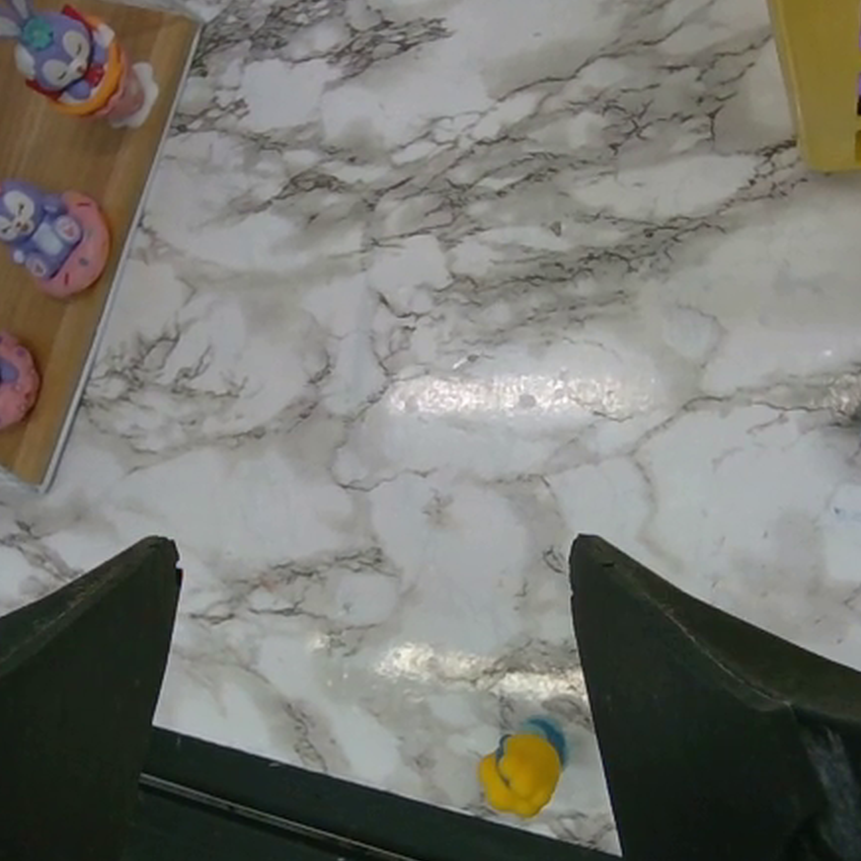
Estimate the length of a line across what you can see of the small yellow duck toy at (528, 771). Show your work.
Actual size ~ 2.6 cm
Edge pixels: (500, 745), (551, 792)
Size in pixels = sqrt((551 - 500)**2 + (792 - 745)**2) = 69 px
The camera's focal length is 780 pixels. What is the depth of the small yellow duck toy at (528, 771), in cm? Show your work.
Depth = focal length * actual size / size in pixels = 780 * 2.6 / 69 = 29.4 cm
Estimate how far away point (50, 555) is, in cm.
48.3
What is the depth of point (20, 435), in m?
0.478
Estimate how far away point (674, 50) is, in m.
0.338
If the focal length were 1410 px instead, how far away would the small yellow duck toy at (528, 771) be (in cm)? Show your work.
Depth = focal length * actual size / size in pixels = 1410 * 2.6 / 69 = 53.1 cm
